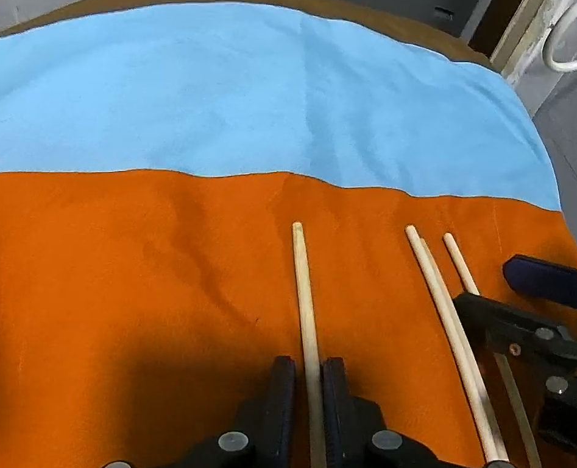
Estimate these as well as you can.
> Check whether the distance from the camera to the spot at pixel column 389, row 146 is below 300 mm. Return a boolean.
true
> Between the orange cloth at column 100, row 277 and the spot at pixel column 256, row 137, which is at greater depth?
spot at pixel column 256, row 137
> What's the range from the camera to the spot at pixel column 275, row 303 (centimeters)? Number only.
12.7
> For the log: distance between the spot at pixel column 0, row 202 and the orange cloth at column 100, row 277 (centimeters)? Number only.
6.2
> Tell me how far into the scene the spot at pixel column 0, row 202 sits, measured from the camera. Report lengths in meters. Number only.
0.122
